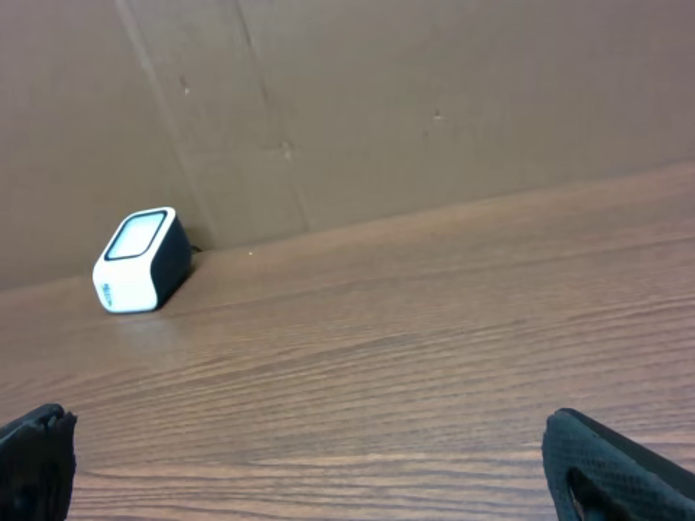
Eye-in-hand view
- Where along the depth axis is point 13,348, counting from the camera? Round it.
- 22 inches.
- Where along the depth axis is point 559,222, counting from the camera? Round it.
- 20 inches.
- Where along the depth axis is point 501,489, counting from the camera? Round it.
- 10 inches.
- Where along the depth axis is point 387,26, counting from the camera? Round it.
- 20 inches.
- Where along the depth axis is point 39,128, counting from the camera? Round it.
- 25 inches.
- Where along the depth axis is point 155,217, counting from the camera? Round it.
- 23 inches.
